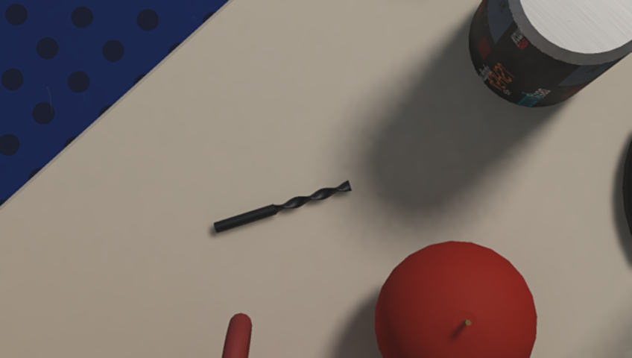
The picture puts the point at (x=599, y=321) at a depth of 653 mm.
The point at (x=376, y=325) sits 610 mm from the camera.
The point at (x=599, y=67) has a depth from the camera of 556 mm.
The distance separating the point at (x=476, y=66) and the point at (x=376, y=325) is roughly 140 mm.
